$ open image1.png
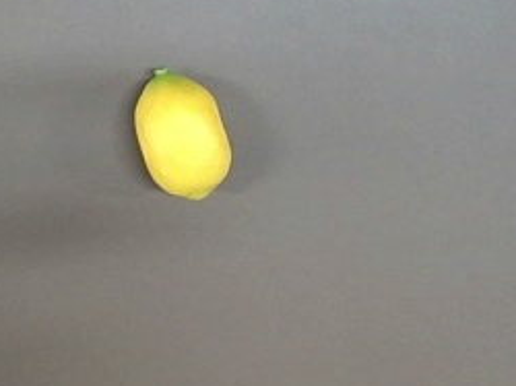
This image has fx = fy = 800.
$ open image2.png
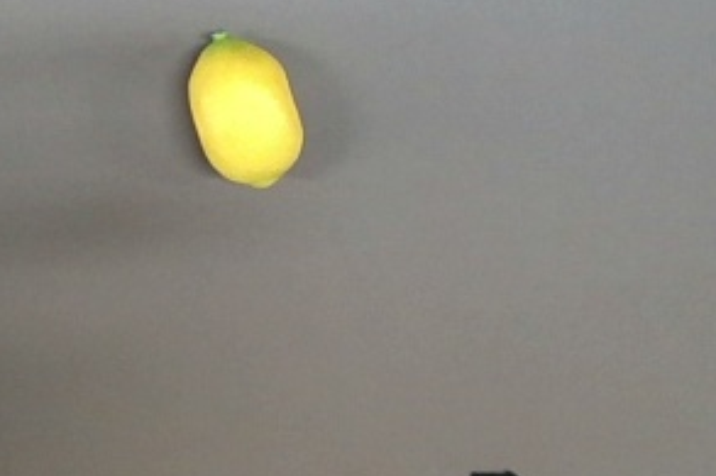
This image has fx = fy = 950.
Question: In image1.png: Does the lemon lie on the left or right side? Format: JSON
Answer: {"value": "left"}

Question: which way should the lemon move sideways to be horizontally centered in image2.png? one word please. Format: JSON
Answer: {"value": "right"}

